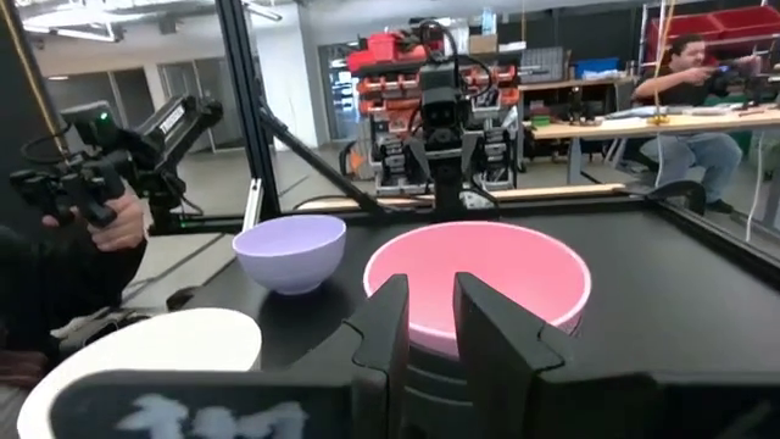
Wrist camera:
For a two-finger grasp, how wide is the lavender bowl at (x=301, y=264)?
5.0 in.
